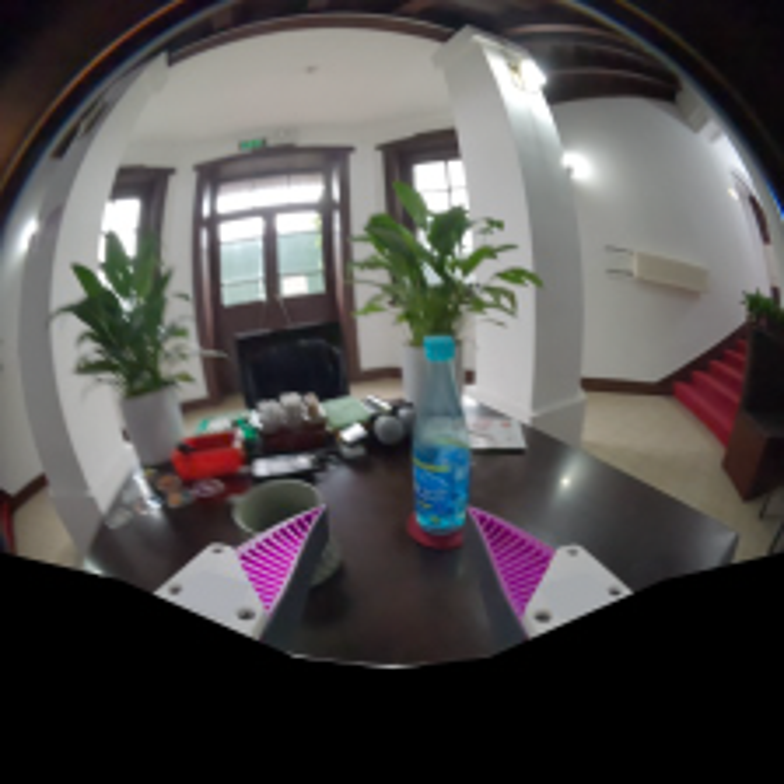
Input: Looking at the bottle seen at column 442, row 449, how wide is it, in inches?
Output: ~2.0 inches
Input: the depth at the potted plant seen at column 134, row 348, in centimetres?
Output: ~44.4 centimetres
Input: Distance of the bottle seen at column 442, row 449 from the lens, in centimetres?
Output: ~28.2 centimetres
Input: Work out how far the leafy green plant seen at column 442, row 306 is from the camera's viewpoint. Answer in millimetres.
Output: ~670 millimetres
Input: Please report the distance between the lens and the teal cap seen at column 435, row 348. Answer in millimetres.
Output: ~272 millimetres
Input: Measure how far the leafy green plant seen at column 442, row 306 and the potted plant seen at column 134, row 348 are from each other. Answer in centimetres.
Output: ~68.5 centimetres
